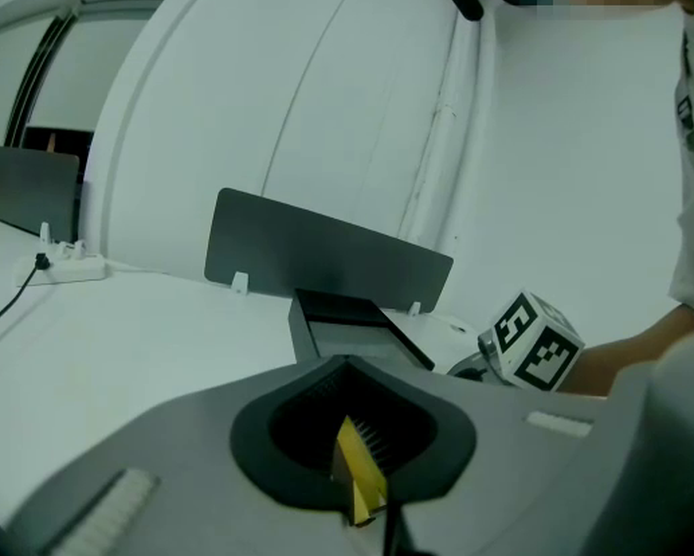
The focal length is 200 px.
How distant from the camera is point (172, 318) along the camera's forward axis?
31.1 cm

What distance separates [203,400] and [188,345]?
0.316 metres

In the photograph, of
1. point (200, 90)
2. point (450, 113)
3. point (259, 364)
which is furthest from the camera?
point (450, 113)

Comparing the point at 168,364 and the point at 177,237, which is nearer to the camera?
the point at 168,364

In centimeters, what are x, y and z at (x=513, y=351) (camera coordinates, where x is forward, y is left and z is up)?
(15.5, -15.3, -7.1)

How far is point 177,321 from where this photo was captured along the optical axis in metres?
0.312

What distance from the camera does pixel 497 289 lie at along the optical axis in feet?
2.514

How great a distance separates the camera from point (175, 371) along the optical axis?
0.223m

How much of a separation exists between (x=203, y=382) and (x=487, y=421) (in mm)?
319

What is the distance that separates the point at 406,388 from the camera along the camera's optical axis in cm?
7.0

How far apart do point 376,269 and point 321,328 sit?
0.317 m

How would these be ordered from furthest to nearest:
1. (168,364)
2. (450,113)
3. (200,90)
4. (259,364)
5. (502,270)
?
(502,270)
(450,113)
(200,90)
(259,364)
(168,364)

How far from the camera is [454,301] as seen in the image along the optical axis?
0.933m

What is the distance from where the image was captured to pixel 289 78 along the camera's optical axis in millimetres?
427

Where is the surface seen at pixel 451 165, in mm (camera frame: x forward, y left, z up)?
(740, -459, 477)

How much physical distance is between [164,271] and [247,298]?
0.309m

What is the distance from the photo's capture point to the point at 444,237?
2.565 ft

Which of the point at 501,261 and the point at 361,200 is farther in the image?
the point at 501,261

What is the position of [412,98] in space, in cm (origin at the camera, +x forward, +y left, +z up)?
(58.2, -25.8, 67.9)

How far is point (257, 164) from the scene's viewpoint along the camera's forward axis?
1.632 feet

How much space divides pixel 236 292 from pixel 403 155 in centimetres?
71.9

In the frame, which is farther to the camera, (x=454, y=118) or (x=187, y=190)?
(x=454, y=118)

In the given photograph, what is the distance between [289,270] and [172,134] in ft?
1.710
